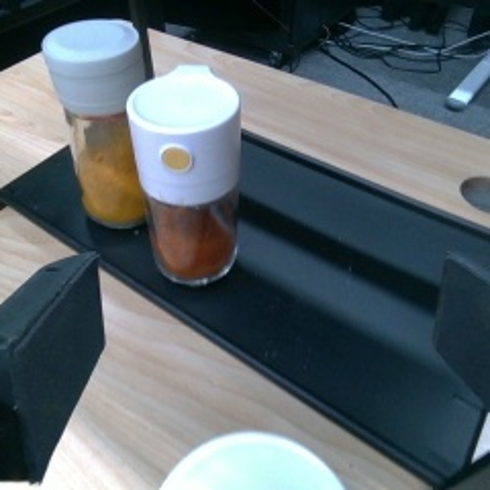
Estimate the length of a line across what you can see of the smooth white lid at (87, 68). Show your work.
Real size ≈ 5.3 cm
Opposite edges: (52, 76), (142, 58)
Size in pixels = √((142 − 52)² + (76 − 58)²) = 92 px
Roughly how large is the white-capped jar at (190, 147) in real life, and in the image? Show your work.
Real size ≈ 13.3 cm
Opposite edges: (176, 69), (214, 278)
Size in pixels = √((214 − 176)² + (278 − 69)²) = 212 px
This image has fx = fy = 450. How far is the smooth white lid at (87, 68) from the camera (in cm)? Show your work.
Depth = focal length × real size ÷ size in pixels = 450 × 5.3 ÷ 92 = 25.9 cm
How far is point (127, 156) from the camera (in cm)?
30.2
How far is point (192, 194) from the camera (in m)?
0.241
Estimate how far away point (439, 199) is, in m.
0.388
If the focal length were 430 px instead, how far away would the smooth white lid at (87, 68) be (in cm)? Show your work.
Depth = focal length × real size ÷ size in pixels = 430 × 5.3 ÷ 92 = 24.8 cm
